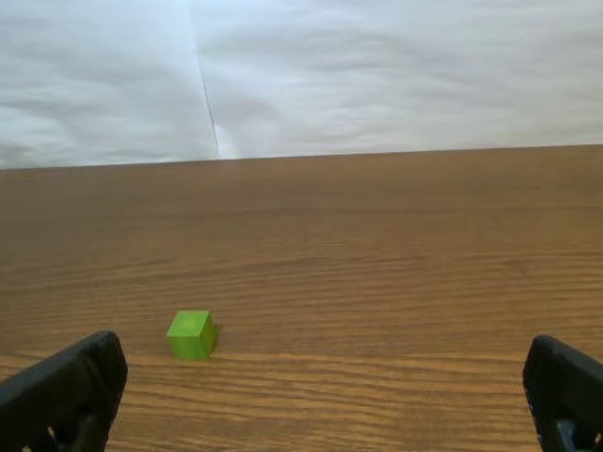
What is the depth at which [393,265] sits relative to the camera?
393 millimetres

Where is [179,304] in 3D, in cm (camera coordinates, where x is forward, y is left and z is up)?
(37.9, 11.1, -7.2)

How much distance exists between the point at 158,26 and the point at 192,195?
0.234 meters

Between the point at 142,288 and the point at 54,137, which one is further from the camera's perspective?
the point at 54,137

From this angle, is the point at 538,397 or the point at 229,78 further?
the point at 229,78

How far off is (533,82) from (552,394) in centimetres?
58.2

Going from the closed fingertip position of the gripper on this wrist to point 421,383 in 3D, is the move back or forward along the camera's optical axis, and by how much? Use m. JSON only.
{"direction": "forward", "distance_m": 0.182}

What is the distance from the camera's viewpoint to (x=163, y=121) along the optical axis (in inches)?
25.38

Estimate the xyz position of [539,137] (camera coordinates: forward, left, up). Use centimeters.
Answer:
(57.9, -34.8, 13.0)

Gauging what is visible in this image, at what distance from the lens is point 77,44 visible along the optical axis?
598mm

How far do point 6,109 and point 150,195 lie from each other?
305 millimetres

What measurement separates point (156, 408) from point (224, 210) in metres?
0.279

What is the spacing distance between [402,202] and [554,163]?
23.3 centimetres

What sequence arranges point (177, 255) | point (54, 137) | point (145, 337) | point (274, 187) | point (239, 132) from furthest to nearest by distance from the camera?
1. point (54, 137)
2. point (239, 132)
3. point (274, 187)
4. point (177, 255)
5. point (145, 337)

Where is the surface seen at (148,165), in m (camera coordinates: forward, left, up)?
(0.677, 0.245, 0.098)

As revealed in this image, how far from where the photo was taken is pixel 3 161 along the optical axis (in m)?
0.727

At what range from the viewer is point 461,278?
0.368m

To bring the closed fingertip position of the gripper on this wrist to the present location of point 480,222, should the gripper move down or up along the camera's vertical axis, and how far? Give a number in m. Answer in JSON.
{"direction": "up", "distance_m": 0.034}

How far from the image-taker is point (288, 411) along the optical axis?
0.897 ft

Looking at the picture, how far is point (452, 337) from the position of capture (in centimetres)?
31.1

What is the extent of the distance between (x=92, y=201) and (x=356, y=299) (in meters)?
0.418

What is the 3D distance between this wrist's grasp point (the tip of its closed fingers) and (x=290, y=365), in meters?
0.222

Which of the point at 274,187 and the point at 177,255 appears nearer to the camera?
the point at 177,255

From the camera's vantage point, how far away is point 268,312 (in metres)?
0.358

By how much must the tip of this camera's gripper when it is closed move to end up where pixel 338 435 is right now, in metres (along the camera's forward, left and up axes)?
(0.157, -0.017, -0.102)

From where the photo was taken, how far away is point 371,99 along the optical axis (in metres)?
0.584

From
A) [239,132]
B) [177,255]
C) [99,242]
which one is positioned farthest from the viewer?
[239,132]
